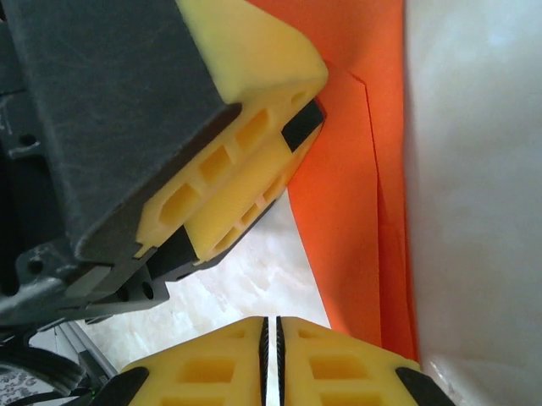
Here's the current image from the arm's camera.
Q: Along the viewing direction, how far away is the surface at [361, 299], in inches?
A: approximately 4.2 inches
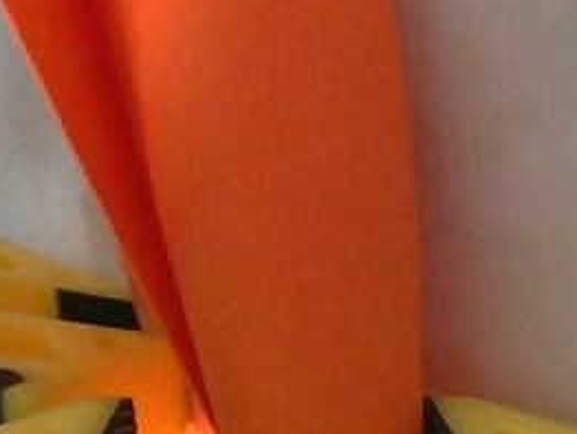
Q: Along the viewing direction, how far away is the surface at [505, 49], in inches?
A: approximately 3.4 inches
